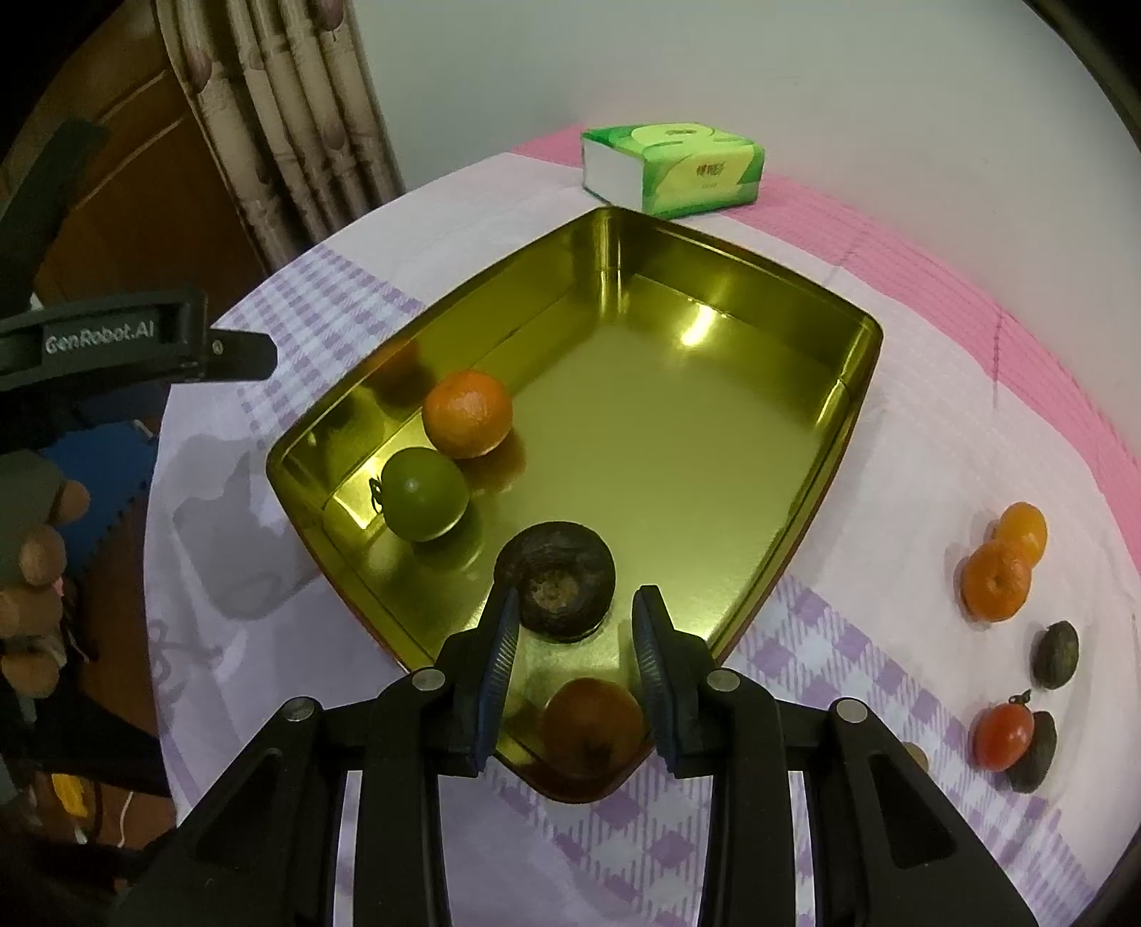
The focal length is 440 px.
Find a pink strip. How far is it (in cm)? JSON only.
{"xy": [794, 214], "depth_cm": 30.8}
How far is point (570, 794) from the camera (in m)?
0.09
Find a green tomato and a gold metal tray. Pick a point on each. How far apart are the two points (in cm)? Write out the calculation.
Green tomato: at (421, 484), depth ≈ 15.5 cm
Gold metal tray: at (687, 384), depth ≈ 20.7 cm
Offset across the image ≈ 12.2 cm
Depth offset = 20.7 − 15.5 = 5.2 cm
Straight-line distance = √(offset across the image² + depth offset²) = √(12.2² + 5.2²) = 13.3 cm
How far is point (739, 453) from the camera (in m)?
0.19
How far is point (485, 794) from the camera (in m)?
0.12
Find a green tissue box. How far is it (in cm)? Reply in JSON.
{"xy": [663, 168], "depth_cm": 25.5}
